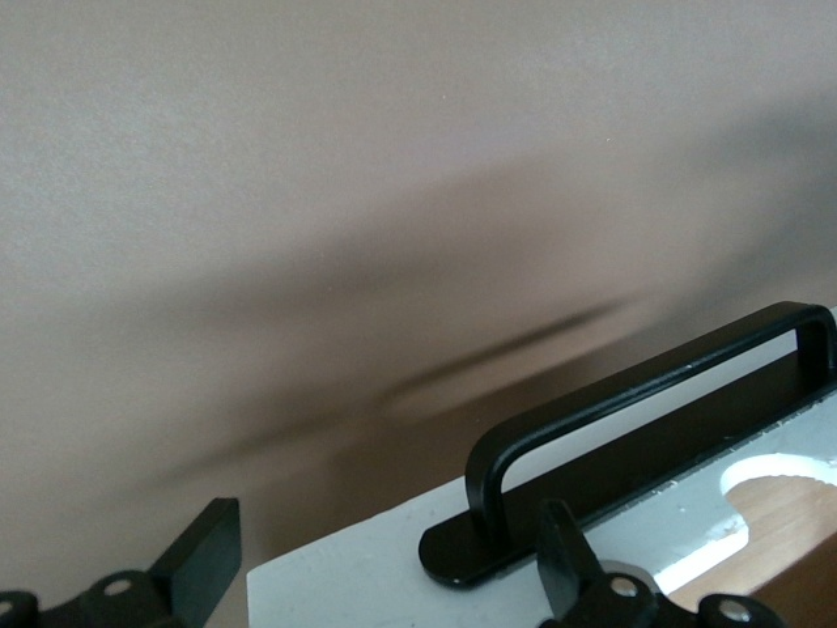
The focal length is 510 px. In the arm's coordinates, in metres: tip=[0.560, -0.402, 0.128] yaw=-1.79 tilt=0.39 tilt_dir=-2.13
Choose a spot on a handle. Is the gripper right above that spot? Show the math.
Handle: at (565, 415)
Spot straight below the gripper: (315, 381)
Gap right in the image ≈ 0.060 m
Gap up in the image ≈ 0.027 m, ignoring height (the point only appears below the landing spot because of the viewpoint)
Image right, in the arm's axes = (cos(yaw), sin(yaw)) = (cos(-1.79), sin(-1.79)) = (-0.217, -0.976)
Image up, in the arm's axes = (-sin(yaw), cos(yaw)) = (0.976, -0.217)
Move = gap right · image right + gap up · image up = 0.060 · (-0.217, -0.976) + 0.027 · (0.976, -0.217) = (0.013, -0.064) m
Target = tip + move = (0.560, -0.402) + (0.013, -0.064) = (0.573, -0.466) m
Distance to move = √(0.013² + (-0.064)²) = 0.065 m
Lined up (within 0.02 m)? 0.065 ≥ 0.02, so no
